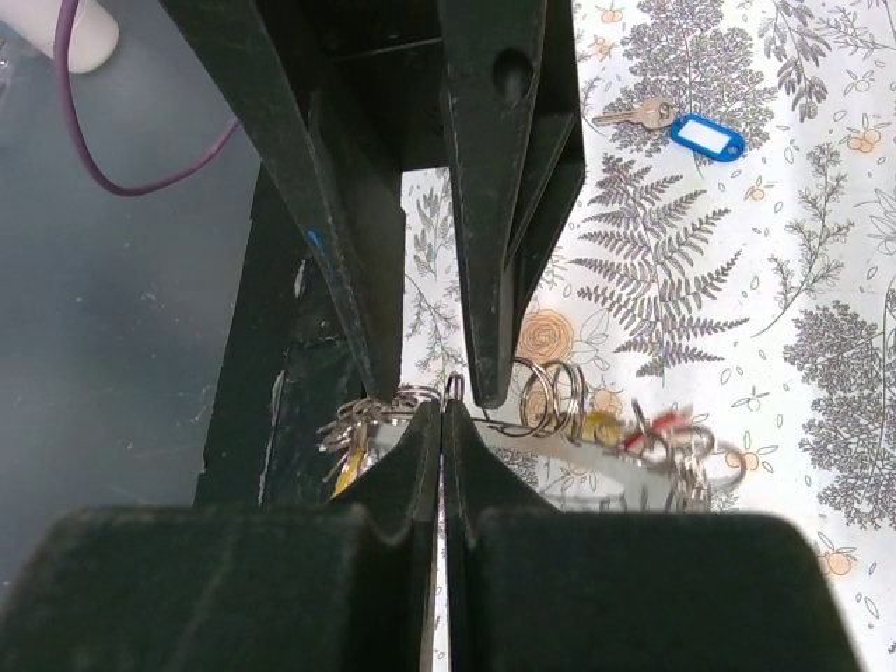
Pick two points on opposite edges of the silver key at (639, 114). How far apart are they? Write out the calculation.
Real span ≈ 4.4 cm
Opposite edges: (609, 114), (676, 114)
Apparent span = 676 - 609 = 67 px
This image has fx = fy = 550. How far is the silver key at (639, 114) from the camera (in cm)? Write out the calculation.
Distance = focal length * real span / apparent span = 550 * 4.4 / 67 = 36.1 cm
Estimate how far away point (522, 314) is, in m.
0.157
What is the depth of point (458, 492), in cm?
8.5
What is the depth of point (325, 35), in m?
0.130
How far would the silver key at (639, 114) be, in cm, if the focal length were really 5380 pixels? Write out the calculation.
Distance = focal length * real span / apparent span = 5380 * 4.4 / 67 = 353.3 cm
